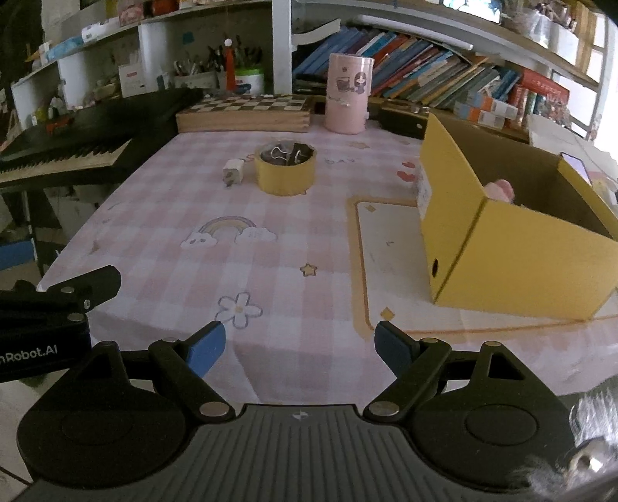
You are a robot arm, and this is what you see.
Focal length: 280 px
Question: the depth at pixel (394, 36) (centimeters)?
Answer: 54.3

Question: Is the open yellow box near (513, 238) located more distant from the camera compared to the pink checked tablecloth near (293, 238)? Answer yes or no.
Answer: No.

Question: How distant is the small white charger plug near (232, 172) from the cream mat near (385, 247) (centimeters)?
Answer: 22.4

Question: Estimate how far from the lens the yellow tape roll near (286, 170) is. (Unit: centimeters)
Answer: 34.7

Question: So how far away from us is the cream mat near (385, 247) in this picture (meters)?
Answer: 0.302

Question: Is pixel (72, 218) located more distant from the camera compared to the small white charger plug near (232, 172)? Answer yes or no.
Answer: Yes.

